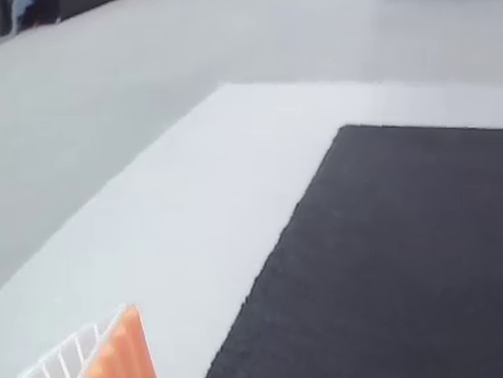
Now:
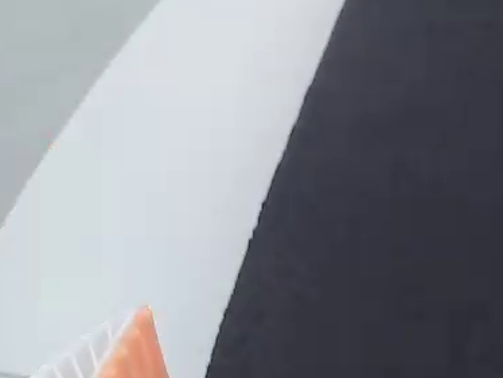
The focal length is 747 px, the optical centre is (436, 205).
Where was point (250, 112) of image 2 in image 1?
[247, 218]
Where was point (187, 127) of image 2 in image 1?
[189, 223]
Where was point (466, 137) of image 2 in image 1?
[439, 237]
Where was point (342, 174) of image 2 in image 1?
[327, 254]
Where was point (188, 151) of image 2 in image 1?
[189, 238]
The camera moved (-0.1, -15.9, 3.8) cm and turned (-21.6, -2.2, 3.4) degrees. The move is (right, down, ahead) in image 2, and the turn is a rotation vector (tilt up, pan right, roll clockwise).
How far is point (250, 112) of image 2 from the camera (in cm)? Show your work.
In image 1: (247, 218)
Lens distortion: too large to triangulate
Estimated depth ≈ 63.4 cm
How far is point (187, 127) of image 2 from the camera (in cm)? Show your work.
In image 1: (189, 223)
Lens distortion: too large to triangulate
Estimated depth ≈ 62.9 cm
